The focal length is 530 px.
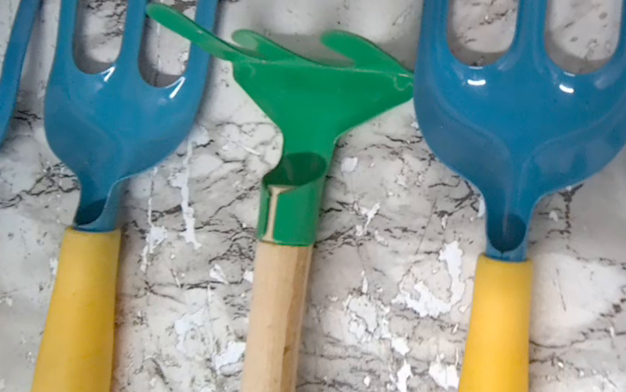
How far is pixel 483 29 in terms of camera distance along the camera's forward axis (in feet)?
0.519

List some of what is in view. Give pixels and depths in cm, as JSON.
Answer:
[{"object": "dark green rake", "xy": [297, 92], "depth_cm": 18.5}]

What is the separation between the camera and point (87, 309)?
8.81 inches

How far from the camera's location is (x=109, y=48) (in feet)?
0.756

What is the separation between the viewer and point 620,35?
133 mm

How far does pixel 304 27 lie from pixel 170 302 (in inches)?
4.26

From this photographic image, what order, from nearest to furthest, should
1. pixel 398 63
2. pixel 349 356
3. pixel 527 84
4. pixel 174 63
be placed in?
pixel 527 84, pixel 398 63, pixel 349 356, pixel 174 63

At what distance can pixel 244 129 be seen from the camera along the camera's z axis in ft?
0.685

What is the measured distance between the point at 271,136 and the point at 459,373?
0.330 feet

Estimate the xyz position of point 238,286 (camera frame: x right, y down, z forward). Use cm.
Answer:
(-2.3, 3.0, 21.3)

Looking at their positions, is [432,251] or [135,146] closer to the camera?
[432,251]

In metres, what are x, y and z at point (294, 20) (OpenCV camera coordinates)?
(-0.005, -0.057, 0.193)

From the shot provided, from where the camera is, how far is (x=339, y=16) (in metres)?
0.184

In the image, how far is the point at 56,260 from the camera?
25.1 centimetres

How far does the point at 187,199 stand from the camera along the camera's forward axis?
8.78 inches

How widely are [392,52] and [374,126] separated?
0.078 ft

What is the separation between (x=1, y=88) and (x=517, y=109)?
0.206 m

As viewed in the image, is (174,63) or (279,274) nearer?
(279,274)
